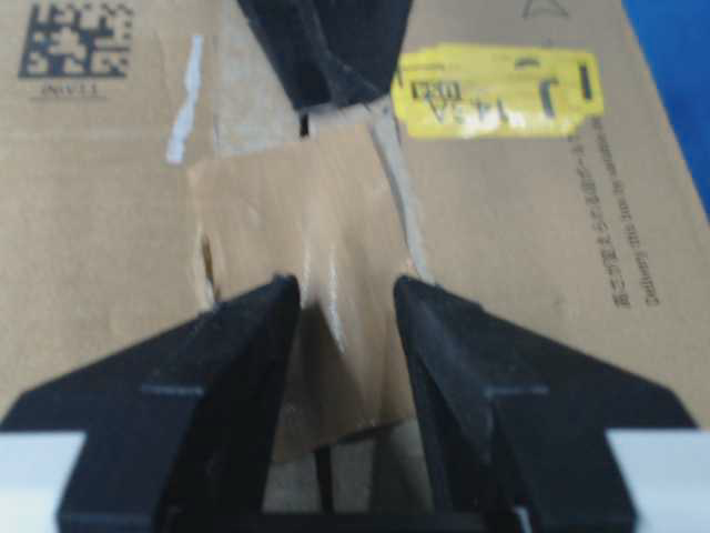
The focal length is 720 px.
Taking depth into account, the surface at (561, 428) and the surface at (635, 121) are 14.8 cm apart.
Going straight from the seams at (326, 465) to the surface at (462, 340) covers 5.7 cm.
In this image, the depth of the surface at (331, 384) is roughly 16.1 cm.
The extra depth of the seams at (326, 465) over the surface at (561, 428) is 6.8 cm.
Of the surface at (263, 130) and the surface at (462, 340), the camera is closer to the surface at (462, 340).
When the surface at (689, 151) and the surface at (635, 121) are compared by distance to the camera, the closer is the surface at (635, 121).
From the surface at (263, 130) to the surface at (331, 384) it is 7.1 cm.
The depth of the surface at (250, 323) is 12.2 cm.
